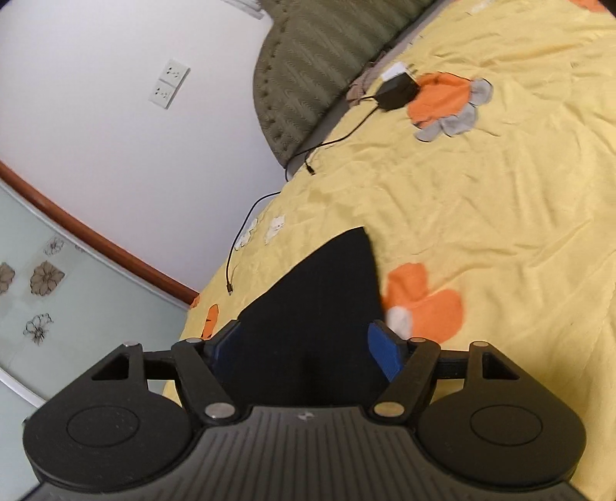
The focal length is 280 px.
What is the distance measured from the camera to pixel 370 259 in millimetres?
240

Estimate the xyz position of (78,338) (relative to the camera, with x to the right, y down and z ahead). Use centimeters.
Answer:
(-84.7, 30.6, 80.5)

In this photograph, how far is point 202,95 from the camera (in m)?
0.864

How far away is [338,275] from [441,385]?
0.458ft

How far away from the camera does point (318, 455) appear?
43 mm

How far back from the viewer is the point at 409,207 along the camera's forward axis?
23.6cm

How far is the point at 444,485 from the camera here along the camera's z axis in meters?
0.033

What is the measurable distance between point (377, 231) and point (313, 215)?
0.160 metres

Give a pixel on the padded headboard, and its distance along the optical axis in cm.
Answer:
(308, 65), 78.7 cm

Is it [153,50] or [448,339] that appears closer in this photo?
[448,339]

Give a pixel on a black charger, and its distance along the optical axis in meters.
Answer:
(396,92), 0.353 meters

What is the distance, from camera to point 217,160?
1006 millimetres

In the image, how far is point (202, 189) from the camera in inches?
41.87

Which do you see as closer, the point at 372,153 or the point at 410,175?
the point at 410,175

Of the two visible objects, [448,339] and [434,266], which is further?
[434,266]

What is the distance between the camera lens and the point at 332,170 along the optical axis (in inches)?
17.57

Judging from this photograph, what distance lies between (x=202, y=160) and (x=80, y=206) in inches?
26.97

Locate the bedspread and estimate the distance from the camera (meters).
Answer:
(500, 200), 0.153 meters

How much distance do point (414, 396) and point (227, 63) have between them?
3.494ft

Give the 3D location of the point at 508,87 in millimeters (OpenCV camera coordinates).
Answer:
(185, -153, 176)

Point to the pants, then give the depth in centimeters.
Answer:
[323,308], 23.2 centimeters
